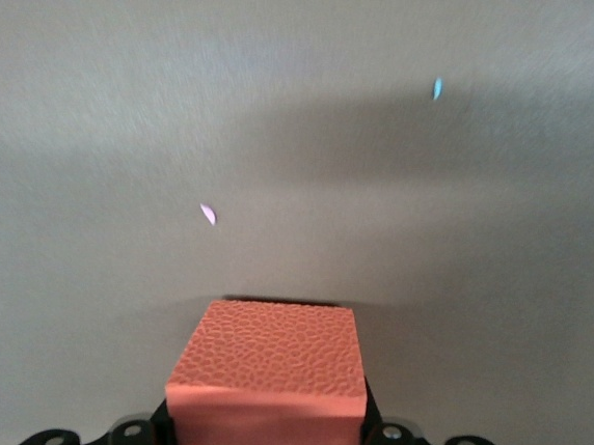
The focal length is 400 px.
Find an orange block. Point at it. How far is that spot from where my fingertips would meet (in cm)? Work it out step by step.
Where the fingertips would meet: at (273, 405), depth ≈ 16.4 cm
Orange block: at (267, 383), depth ≈ 12.7 cm
Ahead = object depth − fingertip depth = 12.7 − 16.4 = -3.7 cm
Right of the fingertips ≈ 0.0 cm
Down from the fingertips ≈ -2.1 cm
Straight-line distance = √(ahead² + right² + down²) = √((-3.7)² + 0.0² + (-2.1)²) = 4.3 cm
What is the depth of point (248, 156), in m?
0.159
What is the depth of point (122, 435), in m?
0.111
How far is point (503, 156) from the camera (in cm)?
15.4
